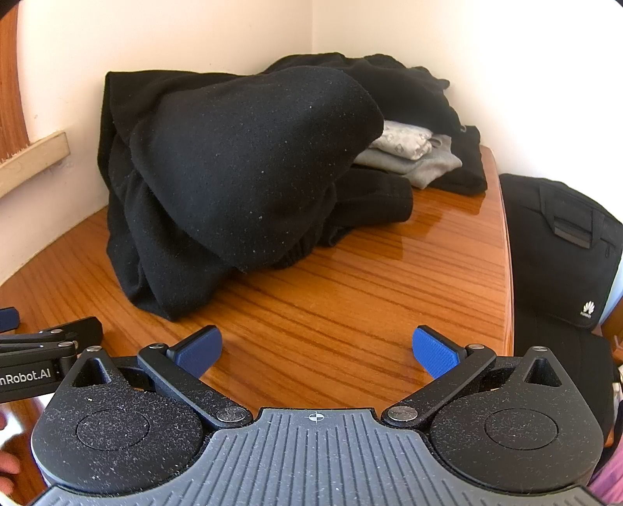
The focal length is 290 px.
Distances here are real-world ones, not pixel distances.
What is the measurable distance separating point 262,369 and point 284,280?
68 millimetres

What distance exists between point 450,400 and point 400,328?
9.7cm

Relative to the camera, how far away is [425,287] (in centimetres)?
18.0

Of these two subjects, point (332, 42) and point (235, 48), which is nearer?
point (235, 48)

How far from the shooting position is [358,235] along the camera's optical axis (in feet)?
0.743

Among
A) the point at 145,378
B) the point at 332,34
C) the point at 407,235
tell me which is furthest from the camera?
the point at 332,34

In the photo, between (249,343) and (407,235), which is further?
(407,235)

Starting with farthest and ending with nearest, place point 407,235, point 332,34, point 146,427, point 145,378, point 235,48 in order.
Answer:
point 332,34 → point 235,48 → point 407,235 → point 145,378 → point 146,427

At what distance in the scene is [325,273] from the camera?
19.5 centimetres

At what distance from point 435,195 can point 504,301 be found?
15.0 centimetres

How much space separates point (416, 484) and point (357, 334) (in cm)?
11.9

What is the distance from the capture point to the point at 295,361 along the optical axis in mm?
144

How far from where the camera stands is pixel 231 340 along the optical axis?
155 millimetres

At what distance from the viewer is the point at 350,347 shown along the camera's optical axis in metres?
0.149

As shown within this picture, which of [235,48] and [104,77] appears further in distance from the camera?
[235,48]

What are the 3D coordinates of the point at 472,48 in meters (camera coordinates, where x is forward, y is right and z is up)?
(0.362, 0.282, 0.401)

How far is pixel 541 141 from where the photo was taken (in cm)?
40.1

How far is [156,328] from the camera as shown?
16.3 cm

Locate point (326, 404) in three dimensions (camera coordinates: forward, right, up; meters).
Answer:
(0.124, 0.004, -0.063)

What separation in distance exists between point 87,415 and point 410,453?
0.227ft

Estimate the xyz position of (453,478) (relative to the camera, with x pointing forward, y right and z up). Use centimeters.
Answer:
(3.6, 2.3, -3.6)

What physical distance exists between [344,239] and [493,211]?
6.57 inches

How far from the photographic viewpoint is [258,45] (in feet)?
1.154
